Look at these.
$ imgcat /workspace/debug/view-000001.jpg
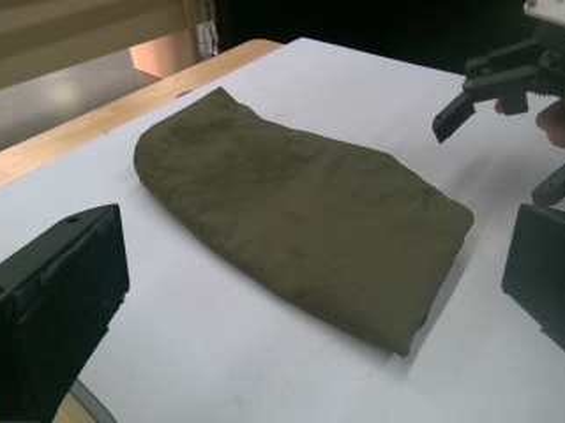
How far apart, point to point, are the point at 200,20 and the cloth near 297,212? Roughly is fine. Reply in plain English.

Straight line: 173 cm.

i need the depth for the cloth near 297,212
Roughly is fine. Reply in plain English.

That's 30 cm.

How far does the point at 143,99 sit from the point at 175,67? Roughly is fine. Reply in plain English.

I'd say 163 cm.

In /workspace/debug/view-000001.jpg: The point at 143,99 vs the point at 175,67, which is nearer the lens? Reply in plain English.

Looks like the point at 143,99.

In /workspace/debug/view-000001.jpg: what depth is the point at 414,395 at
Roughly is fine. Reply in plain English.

Depth: 22 cm.

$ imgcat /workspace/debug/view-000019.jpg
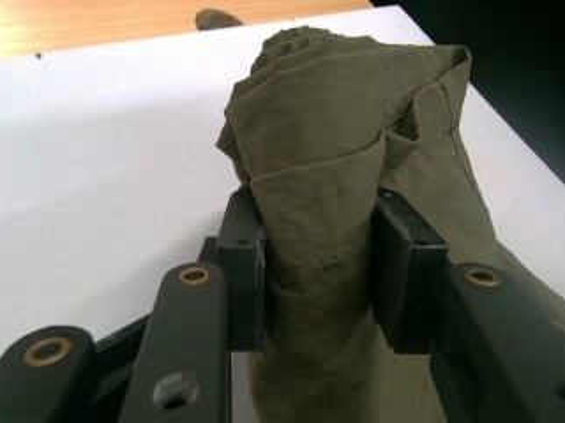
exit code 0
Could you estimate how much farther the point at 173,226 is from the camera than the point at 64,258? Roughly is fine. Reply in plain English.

That's about 3 cm.

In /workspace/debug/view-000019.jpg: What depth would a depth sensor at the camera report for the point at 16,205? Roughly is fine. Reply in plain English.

I'd estimate 15 cm.

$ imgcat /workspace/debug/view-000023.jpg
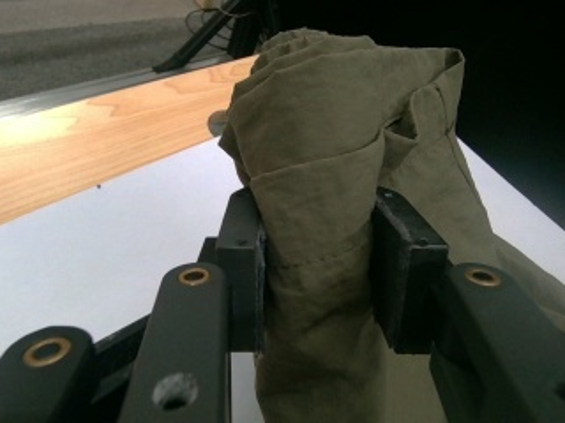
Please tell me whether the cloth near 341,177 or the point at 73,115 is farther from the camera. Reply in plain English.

I'd go with the point at 73,115.

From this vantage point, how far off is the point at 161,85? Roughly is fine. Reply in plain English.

39 cm, roughly.

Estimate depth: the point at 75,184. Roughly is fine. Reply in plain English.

Around 29 cm.

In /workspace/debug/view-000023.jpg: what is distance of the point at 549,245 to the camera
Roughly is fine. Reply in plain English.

I'd estimate 42 cm.

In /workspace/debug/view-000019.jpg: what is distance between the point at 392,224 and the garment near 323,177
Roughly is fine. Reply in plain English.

I get 2 cm.

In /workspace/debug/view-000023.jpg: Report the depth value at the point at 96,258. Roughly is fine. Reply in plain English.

About 25 cm from the camera.

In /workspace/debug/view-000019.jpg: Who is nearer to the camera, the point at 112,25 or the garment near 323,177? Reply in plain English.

It's the garment near 323,177.

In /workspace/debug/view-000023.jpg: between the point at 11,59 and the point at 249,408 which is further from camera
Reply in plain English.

the point at 11,59

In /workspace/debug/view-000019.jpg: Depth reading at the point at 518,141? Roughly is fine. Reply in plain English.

I'd say 41 cm.

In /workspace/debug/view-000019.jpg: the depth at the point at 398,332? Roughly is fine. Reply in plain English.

Looks like 8 cm.

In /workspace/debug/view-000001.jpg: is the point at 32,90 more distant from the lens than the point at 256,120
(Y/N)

Y

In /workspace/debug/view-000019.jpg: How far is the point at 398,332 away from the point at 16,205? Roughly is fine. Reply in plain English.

About 15 cm, straight-line.

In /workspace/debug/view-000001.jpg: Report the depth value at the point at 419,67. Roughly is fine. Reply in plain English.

Around 56 cm.

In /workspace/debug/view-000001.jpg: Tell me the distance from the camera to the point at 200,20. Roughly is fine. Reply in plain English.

About 174 cm.

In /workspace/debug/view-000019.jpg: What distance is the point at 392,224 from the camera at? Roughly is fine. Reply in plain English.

Close to 8 cm.

